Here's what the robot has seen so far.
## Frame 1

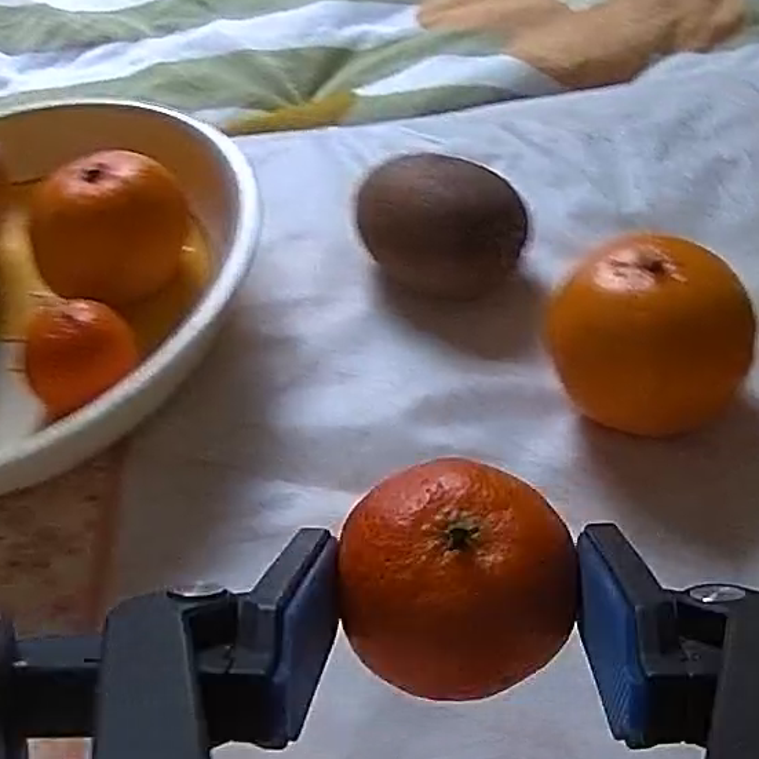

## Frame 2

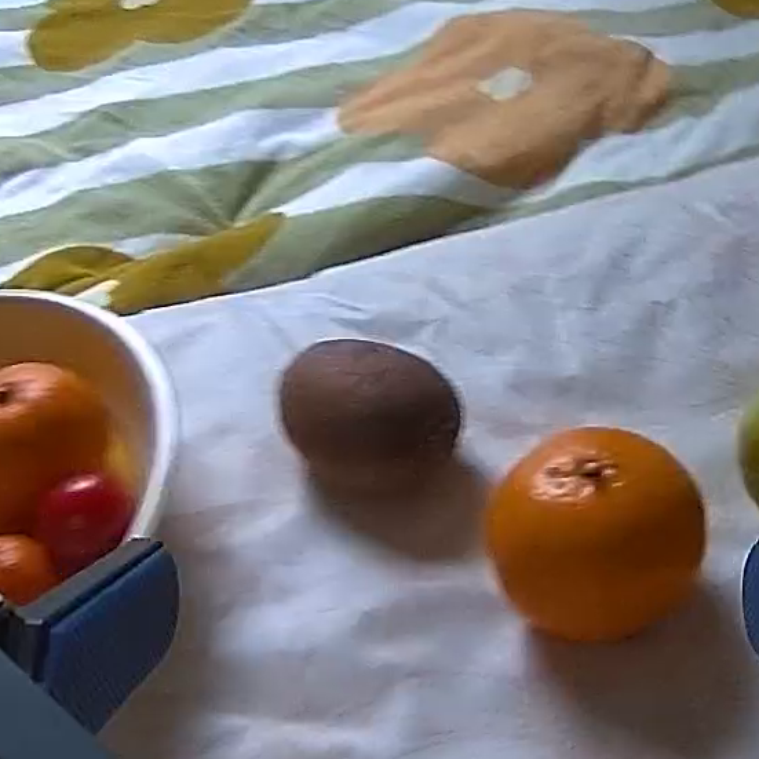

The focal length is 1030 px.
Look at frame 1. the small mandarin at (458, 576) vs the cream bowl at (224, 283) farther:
the cream bowl
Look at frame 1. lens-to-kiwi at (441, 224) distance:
33.0 centimetres
